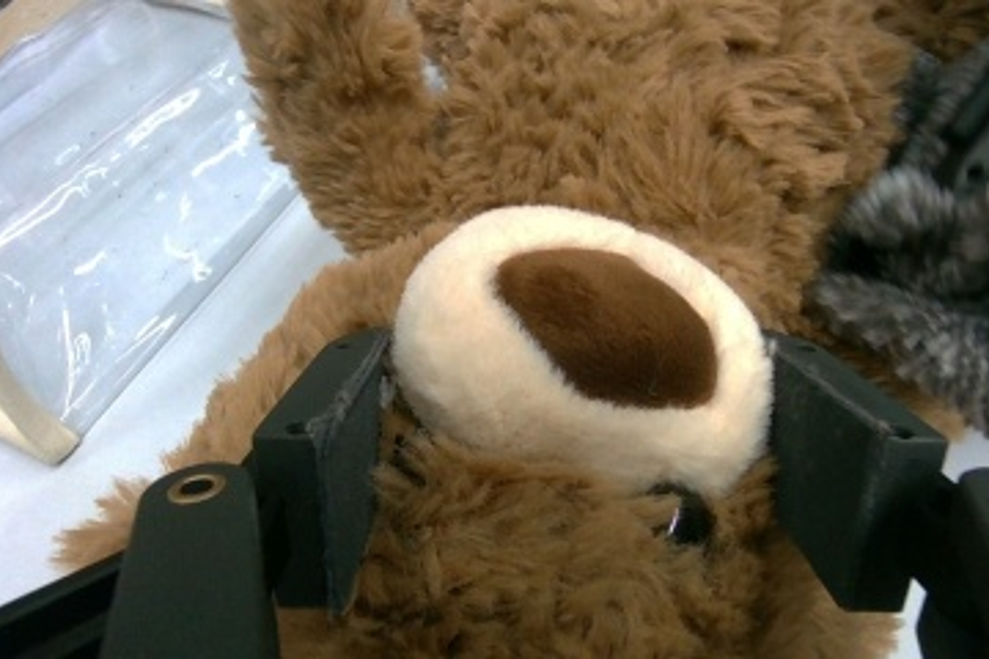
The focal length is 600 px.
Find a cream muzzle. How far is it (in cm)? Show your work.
Pixel: (578, 341)
Edge pixels: (404, 296), (771, 392)
Span in pixels = sqrt((771 - 404)^2 + (392 - 296)^2) = 379 px
True span: about 5.9 cm
Depth = focal length * true span / span in pixels = 600 * 5.9 / 379 = 9.3 cm
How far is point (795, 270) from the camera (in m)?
0.134
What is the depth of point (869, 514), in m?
0.070
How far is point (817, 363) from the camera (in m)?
0.089
